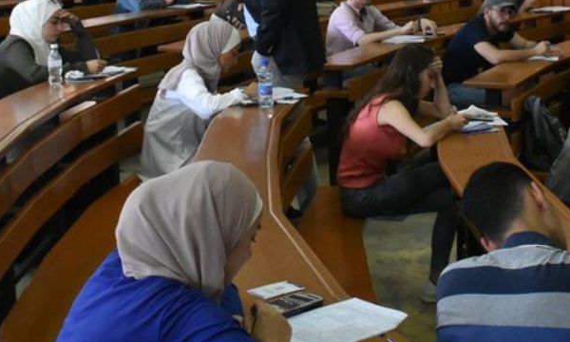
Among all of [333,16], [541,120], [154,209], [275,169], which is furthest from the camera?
[333,16]

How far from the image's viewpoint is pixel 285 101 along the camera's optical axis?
211 inches

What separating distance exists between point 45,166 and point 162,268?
205 cm

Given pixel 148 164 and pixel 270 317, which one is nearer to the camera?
pixel 270 317

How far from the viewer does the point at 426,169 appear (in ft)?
16.0

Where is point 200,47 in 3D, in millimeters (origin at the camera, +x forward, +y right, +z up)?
(5616, -395, 584)

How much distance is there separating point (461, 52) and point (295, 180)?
253 centimetres

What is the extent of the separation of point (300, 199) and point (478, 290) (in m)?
3.15

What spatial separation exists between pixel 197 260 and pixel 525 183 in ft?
2.53

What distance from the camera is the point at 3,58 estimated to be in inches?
233

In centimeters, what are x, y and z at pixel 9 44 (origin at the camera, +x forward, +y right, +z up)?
(600, -137, 63)

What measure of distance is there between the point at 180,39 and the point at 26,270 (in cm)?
363

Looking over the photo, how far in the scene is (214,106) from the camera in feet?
17.6

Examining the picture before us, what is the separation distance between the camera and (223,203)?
2.42 metres

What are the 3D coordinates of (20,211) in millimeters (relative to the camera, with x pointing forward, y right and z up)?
(4360, -946, -143)

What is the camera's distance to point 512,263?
248cm

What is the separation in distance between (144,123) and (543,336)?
3.61 meters

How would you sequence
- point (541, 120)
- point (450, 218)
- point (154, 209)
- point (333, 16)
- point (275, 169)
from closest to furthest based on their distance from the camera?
point (154, 209), point (275, 169), point (450, 218), point (541, 120), point (333, 16)

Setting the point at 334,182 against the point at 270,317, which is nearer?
the point at 270,317

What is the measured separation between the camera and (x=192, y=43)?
5607 mm

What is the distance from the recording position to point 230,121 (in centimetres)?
506

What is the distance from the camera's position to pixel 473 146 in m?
4.96

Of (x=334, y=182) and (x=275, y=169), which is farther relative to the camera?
(x=334, y=182)
